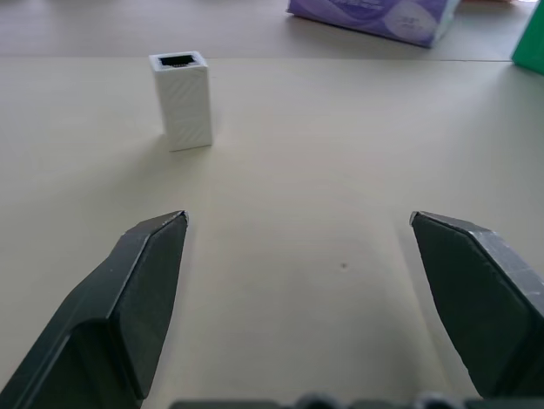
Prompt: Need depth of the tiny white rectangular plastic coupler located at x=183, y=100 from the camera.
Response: 139 millimeters

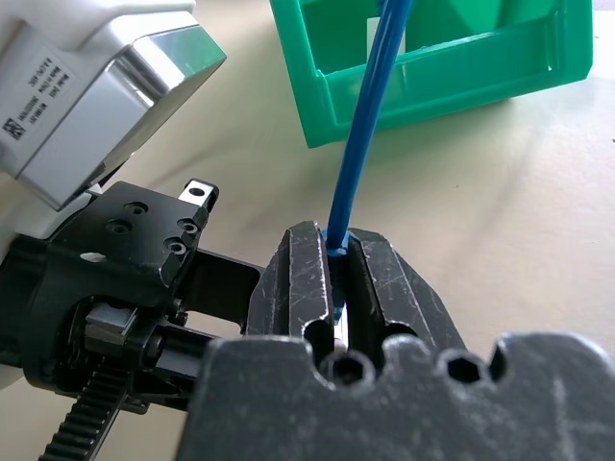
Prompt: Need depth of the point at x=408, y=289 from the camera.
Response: 71 millimeters

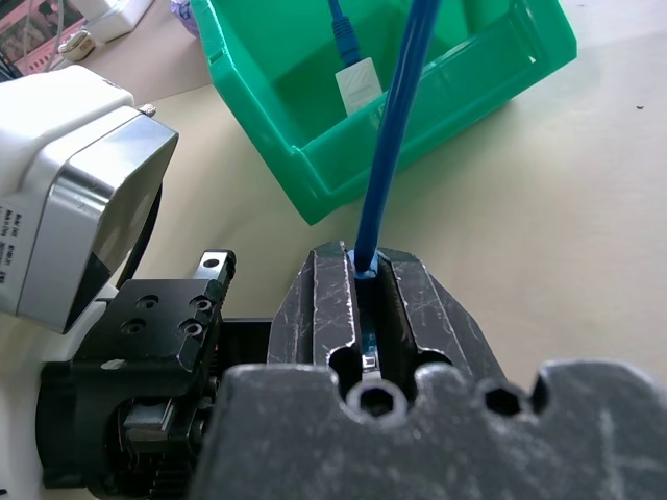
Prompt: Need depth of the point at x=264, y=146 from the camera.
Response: 163 millimeters

